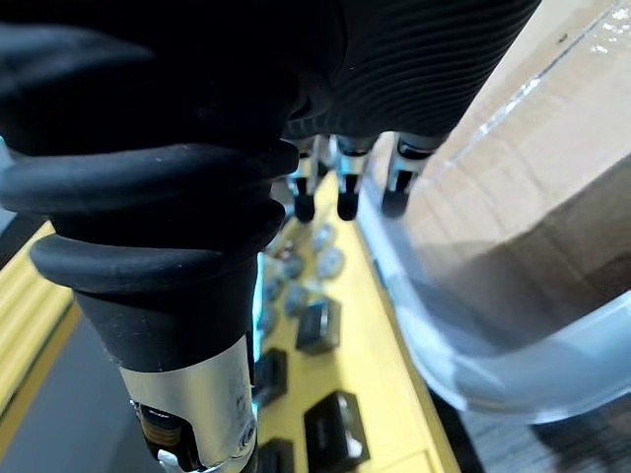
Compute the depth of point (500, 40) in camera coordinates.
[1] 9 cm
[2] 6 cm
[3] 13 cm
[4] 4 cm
2
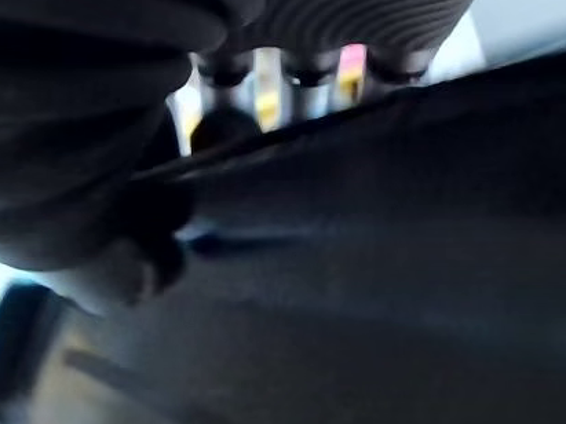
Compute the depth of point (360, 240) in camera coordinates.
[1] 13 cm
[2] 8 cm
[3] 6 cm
2
